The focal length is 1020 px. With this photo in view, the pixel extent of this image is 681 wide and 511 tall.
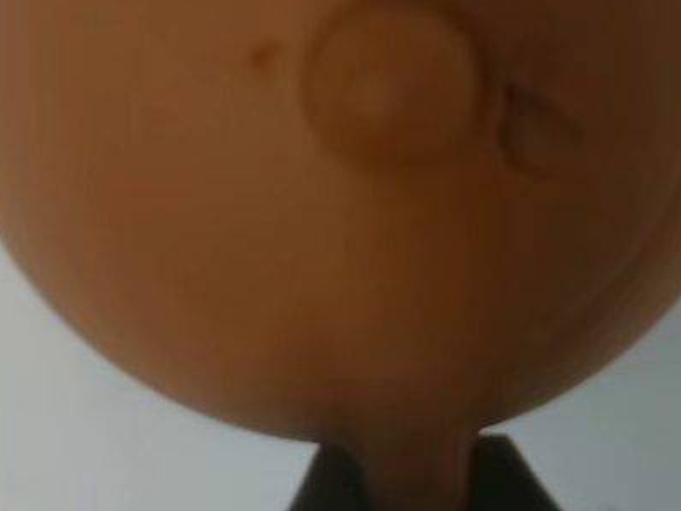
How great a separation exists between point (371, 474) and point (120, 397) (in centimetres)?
10.6

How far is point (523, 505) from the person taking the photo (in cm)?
9.8

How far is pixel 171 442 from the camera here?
20.9 centimetres

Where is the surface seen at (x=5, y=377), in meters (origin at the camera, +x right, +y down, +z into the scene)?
(-0.062, 0.023, 0.195)

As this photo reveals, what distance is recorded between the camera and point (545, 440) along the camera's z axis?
0.767 ft

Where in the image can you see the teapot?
(363,104)

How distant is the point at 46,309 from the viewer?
19.2 cm

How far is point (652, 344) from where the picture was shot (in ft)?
0.763

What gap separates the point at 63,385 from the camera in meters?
0.199

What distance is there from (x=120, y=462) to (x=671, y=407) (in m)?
0.126

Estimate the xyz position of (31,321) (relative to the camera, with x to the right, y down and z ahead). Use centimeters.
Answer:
(-5.7, 1.2, 19.3)

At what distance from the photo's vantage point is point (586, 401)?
0.233 metres

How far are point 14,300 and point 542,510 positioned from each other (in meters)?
0.123

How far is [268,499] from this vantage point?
0.220 m
